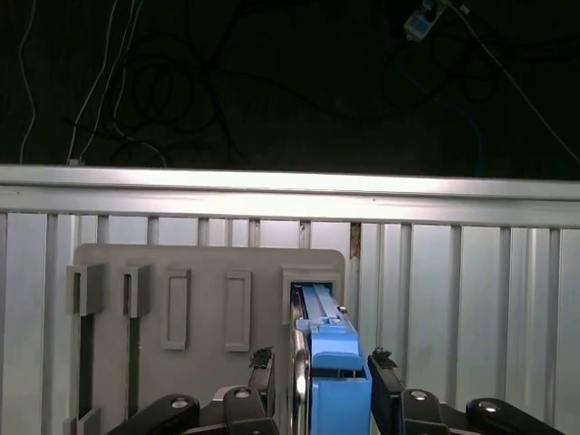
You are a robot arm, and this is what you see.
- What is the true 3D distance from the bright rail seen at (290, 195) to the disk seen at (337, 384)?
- approx 0.179 m
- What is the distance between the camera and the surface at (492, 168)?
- Approximately 1.120 m.
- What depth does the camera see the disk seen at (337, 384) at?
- Roughly 0.122 m from the viewpoint.
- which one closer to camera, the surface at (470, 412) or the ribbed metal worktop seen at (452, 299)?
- It's the surface at (470, 412).
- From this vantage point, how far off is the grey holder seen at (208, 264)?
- That's 0.271 m.
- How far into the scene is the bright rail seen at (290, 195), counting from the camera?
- I'd estimate 0.283 m.
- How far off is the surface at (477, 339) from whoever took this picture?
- Somewhere near 0.282 m.
